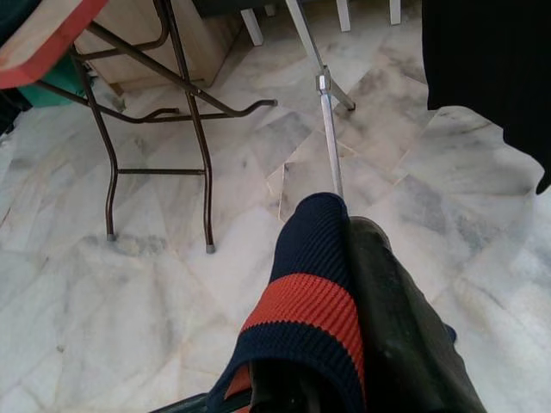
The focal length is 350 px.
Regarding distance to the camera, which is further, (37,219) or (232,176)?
(37,219)

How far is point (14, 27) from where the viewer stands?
1.252 ft

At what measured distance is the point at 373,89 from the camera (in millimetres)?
1133

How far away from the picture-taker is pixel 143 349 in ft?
2.96

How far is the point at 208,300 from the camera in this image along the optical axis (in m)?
0.91

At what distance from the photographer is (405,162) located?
3.104 ft

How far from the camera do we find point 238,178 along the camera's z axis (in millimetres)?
1106

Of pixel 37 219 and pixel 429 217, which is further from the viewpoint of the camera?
pixel 37 219

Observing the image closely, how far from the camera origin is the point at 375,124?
1.05 meters

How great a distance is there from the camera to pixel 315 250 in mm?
69

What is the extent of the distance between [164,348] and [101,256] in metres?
0.43

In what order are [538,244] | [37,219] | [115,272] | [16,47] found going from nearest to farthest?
[16,47] → [538,244] → [115,272] → [37,219]

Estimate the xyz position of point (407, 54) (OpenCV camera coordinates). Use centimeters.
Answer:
(44.6, -49.8, 116.7)

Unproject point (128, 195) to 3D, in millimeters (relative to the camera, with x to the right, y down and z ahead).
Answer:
(-528, -21, 1239)

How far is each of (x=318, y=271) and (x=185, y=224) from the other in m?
1.05

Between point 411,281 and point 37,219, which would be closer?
point 411,281

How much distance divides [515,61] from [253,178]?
0.71 metres

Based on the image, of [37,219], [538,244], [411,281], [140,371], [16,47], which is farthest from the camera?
[37,219]

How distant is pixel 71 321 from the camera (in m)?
1.04

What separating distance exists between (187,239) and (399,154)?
0.66 m

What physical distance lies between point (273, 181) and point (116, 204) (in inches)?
23.61

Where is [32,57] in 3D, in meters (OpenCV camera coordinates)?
(-0.231, -0.137, 0.327)

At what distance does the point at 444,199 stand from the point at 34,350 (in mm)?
1235
